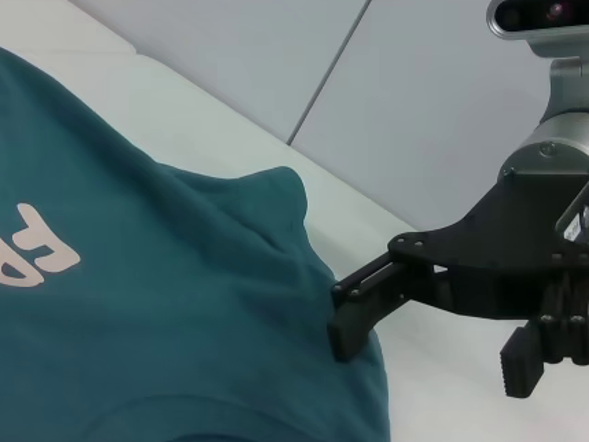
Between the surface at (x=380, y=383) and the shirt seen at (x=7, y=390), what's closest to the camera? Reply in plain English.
The shirt seen at (x=7, y=390), it seems.
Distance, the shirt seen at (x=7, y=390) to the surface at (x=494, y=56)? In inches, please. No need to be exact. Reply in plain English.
The distance is about 23 inches.
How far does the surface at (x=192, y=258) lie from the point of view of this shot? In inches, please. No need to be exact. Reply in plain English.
The camera is 20 inches from the surface at (x=192, y=258).
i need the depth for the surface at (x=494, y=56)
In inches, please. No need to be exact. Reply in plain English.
That's 31 inches.
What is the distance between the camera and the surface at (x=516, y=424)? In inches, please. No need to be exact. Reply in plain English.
Roughly 22 inches from the viewpoint.
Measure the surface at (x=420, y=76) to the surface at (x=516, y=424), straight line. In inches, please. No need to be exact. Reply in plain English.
Best guess: 15 inches.
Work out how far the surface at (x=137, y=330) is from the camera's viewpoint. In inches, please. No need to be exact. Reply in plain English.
The camera is 16 inches from the surface at (x=137, y=330).
